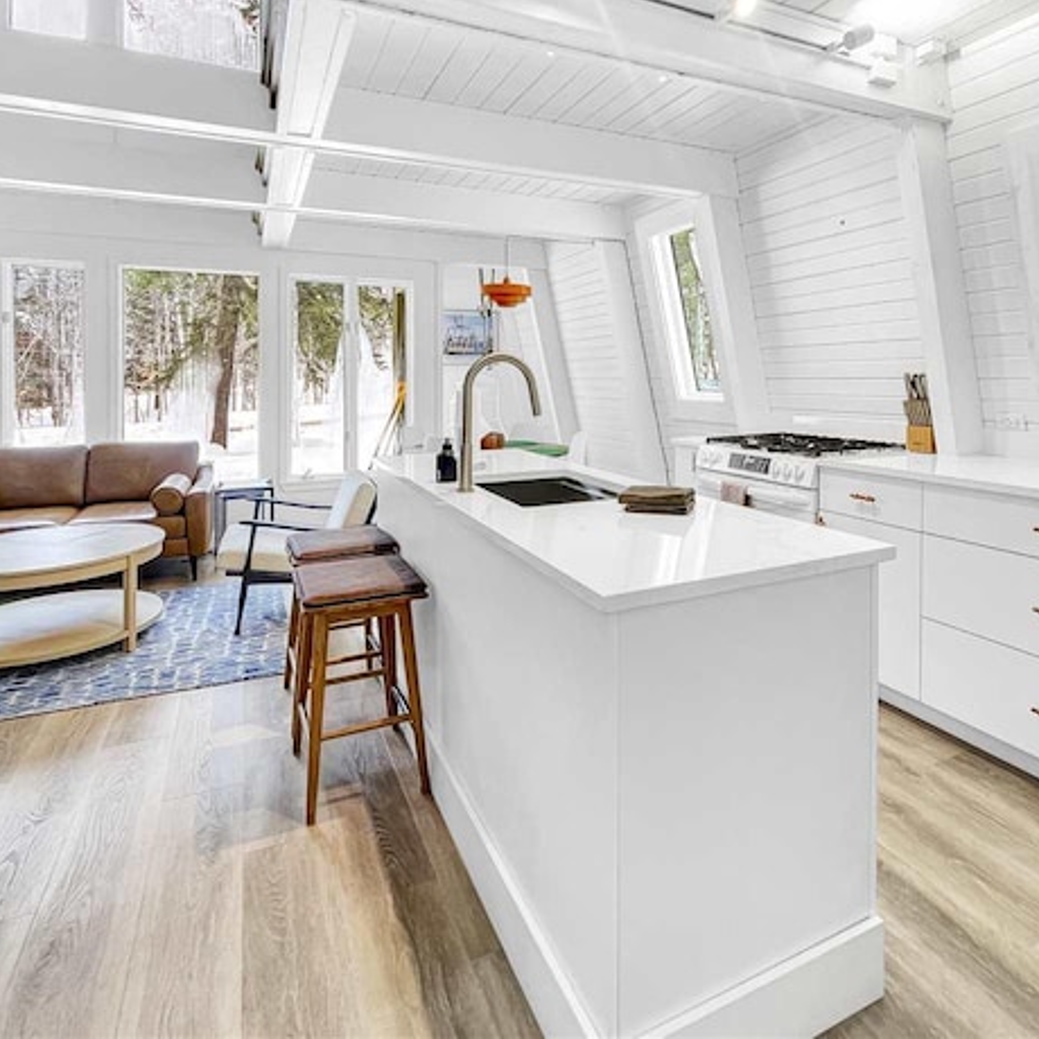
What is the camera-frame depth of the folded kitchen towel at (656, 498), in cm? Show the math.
Opposite edges: (617, 498), (694, 501)
Real span parallel to the image plane ~ 19.2 cm
Span in pixels = sqrt((694 - 617)**2 + (501 - 498)**2) = 77 px
Focal length ~ 750 px
Distance from the camera = focal length * real span / span in pixels = 750 * 19.2 / 77 = 187.0 cm
